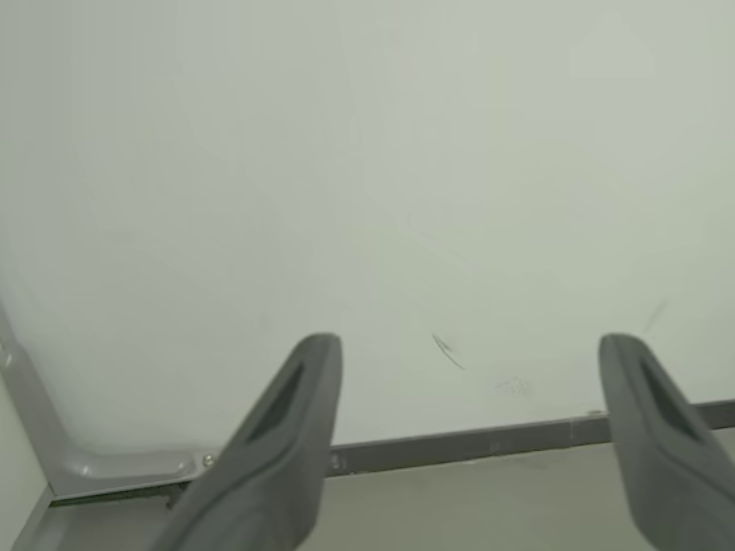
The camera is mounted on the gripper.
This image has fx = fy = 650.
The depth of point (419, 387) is 85.7 centimeters.
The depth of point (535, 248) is 76.5 centimeters.
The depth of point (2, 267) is 81.4 centimeters.
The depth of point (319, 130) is 72.5 centimeters.
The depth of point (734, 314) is 78.7 centimeters.
